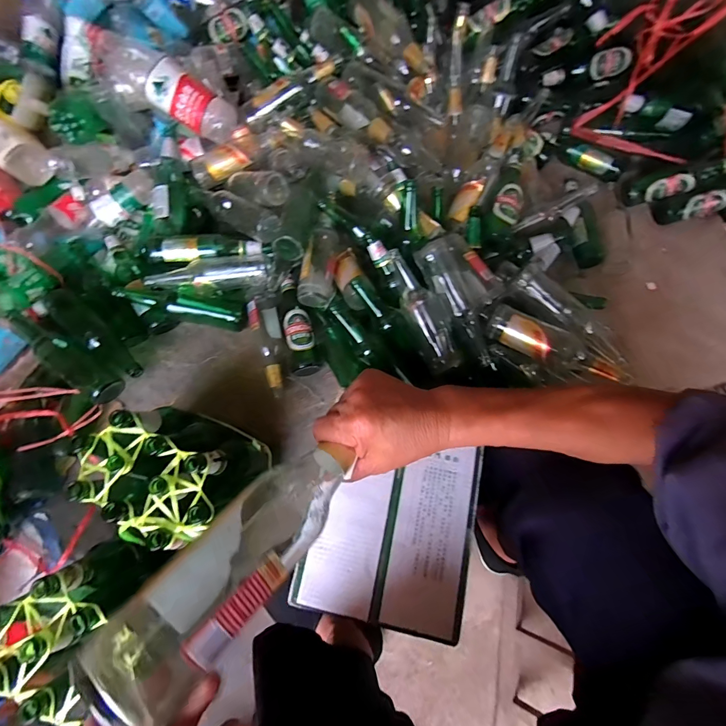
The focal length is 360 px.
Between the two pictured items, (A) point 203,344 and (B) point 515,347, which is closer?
(B) point 515,347

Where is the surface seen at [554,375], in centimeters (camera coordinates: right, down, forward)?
(37.7, 2.4, 70.9)

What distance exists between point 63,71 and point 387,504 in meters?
1.158

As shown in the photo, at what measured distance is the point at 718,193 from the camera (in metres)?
0.863

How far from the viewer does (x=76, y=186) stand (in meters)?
0.801

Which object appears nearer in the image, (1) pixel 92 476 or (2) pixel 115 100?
(1) pixel 92 476

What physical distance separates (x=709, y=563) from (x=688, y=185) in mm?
1001

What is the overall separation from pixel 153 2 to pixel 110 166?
39.7 cm

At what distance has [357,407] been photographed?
0.308 m

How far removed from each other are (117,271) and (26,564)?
611 millimetres

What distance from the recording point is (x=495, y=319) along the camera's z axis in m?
0.692

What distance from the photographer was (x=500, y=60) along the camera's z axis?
84.2 centimetres

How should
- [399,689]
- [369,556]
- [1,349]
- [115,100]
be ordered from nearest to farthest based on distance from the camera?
[369,556] → [399,689] → [1,349] → [115,100]

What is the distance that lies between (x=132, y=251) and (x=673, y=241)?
131.2 cm

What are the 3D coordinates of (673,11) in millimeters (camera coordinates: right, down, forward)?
(684, -775, 794)

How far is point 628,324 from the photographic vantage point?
87.7cm

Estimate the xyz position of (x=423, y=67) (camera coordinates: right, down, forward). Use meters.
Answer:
(0.127, -0.620, 0.757)

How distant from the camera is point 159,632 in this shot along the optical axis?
0.254 m

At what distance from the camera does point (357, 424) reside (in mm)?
303

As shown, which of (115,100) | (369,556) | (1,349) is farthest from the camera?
(115,100)

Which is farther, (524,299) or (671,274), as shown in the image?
(671,274)

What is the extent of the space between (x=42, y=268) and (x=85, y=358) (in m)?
0.239

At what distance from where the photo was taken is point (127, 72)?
2.451 feet
